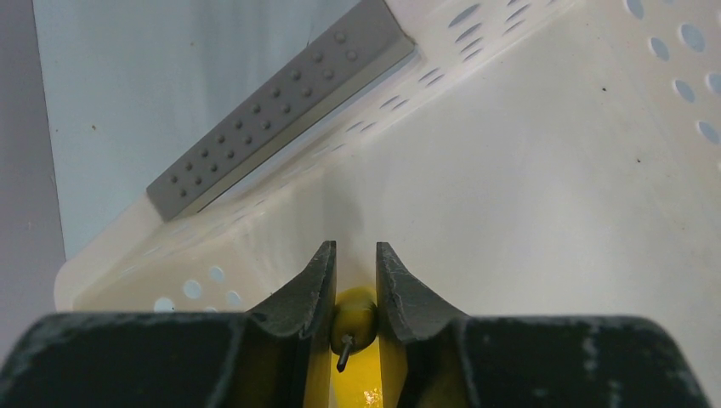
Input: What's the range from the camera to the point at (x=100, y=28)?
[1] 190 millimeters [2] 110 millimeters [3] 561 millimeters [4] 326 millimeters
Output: [1] 190 millimeters
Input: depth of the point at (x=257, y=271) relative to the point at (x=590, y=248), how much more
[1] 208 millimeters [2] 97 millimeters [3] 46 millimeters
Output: [3] 46 millimeters
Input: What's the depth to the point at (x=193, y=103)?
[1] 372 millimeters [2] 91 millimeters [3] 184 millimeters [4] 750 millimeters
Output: [3] 184 millimeters
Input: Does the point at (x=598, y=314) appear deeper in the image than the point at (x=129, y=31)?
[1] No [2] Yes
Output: [1] No
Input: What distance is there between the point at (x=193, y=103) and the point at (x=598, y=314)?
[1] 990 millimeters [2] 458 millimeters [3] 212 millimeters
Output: [3] 212 millimeters
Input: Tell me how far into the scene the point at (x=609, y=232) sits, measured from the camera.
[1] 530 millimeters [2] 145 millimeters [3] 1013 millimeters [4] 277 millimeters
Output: [2] 145 millimeters
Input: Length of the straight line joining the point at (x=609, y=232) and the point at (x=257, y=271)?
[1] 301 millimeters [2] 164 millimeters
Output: [2] 164 millimeters
